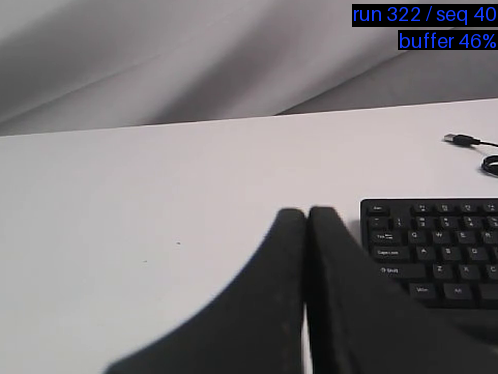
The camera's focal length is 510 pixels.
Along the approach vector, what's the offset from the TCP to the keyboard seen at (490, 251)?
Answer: approx. 21.9 cm
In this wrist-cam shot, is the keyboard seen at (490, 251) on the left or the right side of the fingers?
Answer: right
